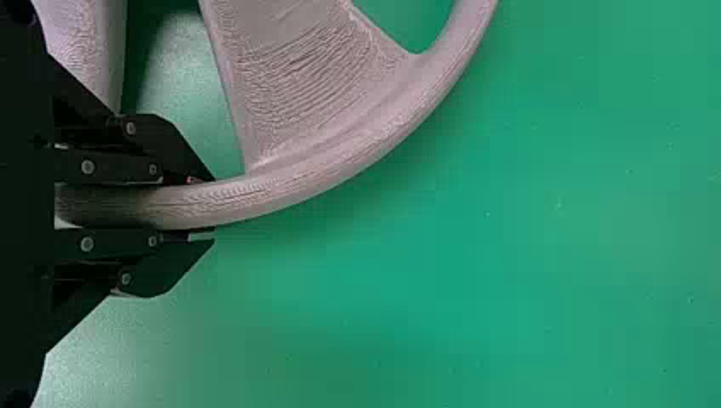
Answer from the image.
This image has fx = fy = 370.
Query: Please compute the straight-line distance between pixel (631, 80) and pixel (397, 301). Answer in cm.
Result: approximately 21.5 cm
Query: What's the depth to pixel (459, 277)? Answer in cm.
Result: approximately 23.2 cm
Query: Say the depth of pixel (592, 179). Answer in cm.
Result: approximately 24.3 cm
